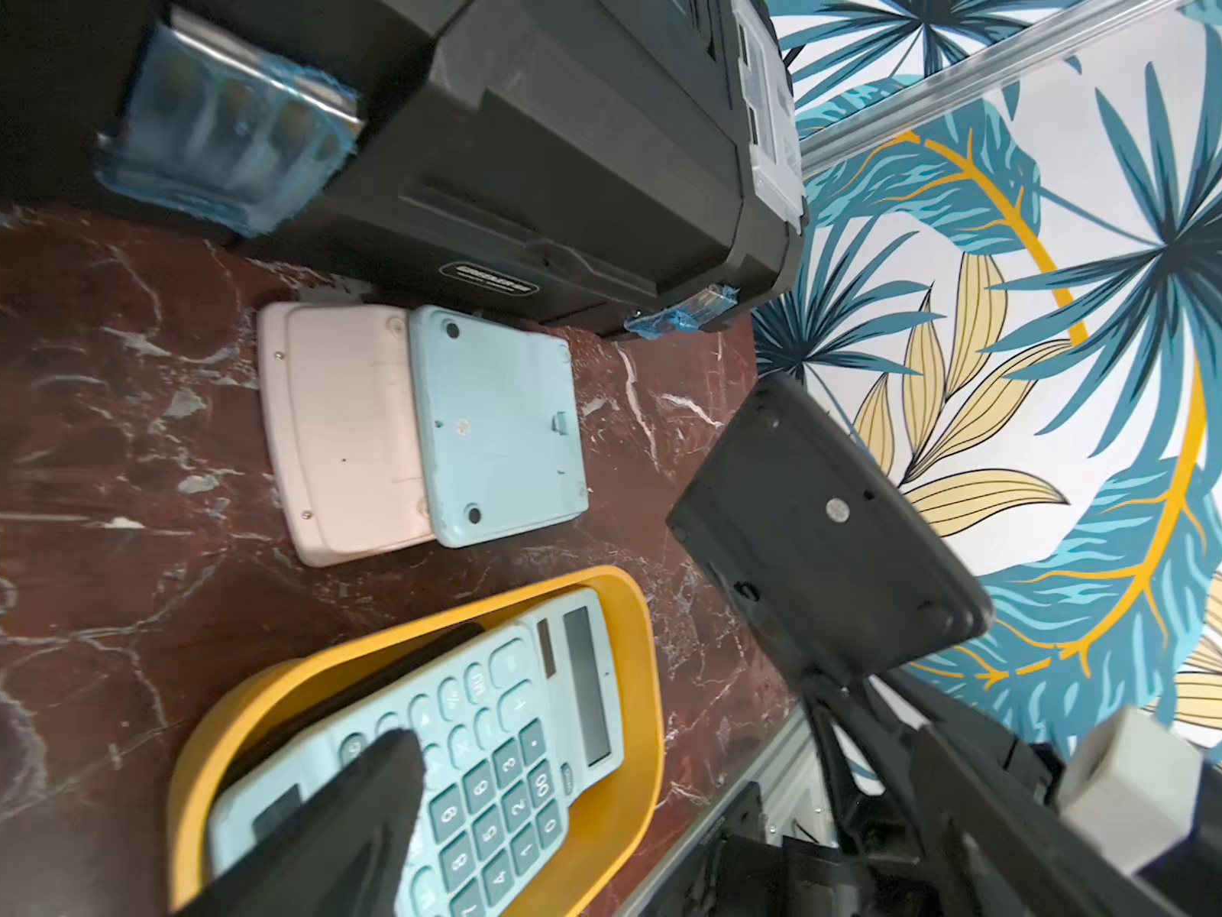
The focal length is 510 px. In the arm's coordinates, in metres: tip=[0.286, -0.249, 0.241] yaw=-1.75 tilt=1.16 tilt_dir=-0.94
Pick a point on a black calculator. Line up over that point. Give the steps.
Black calculator: at (824, 539)
Going straight down, the gripper lands at: (278, 681)
Offset right in the picture ≈ 0.123 m
Offset up in the picture ≈ 0.048 m
Picture right, in the arm's axes = (cos(yaw), sin(yaw)) = (cos(-1.75), sin(-1.75)) = (-0.178, -0.984)
Picture up, in the arm's axes = (-sin(yaw), cos(yaw)) = (0.984, -0.178)
Move = offset right × picture right + offset up × picture up = 0.123 × (-0.178, -0.984) + 0.048 × (0.984, -0.178) = (0.025, -0.130) m
New position = tip + move = (0.286, -0.249) + (0.025, -0.130) = (0.311, -0.379) m
Distance to move = √(0.025² + (-0.130)²) = 0.132 m
Lined up to begin with (within 0.02 m)? 0.132 ≥ 0.02, so no
